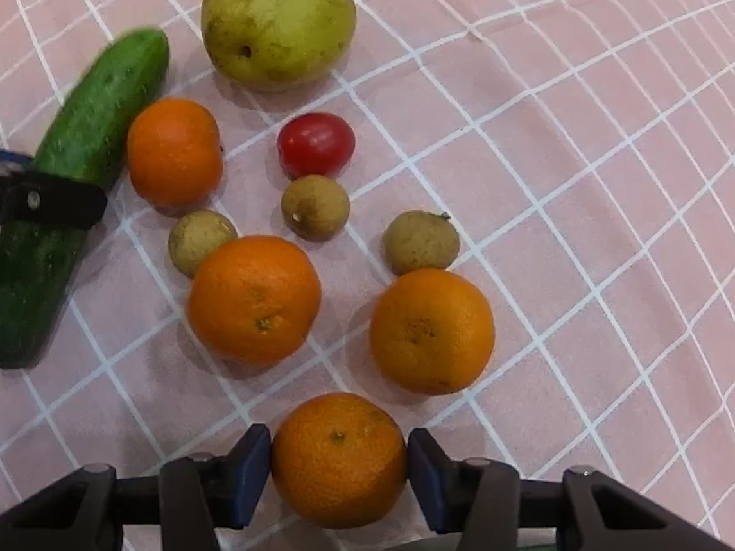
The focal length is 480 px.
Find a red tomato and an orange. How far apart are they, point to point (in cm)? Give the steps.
Red tomato: pixel (314, 143), depth: about 17.5 cm
Orange: pixel (339, 449), depth: about 12.9 cm
Offset across the image: about 10.4 cm
Depth offset = 17.5 - 12.9 = 4.6 cm
Straight-line distance = sqrt(offset across the image^2 + depth offset^2) = sqrt(10.4^2 + 4.6^2) = 11.4 cm
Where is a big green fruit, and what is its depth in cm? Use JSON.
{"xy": [278, 15], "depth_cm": 14.6}
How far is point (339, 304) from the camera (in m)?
0.190
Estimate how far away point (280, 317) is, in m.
0.151
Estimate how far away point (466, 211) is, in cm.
19.6
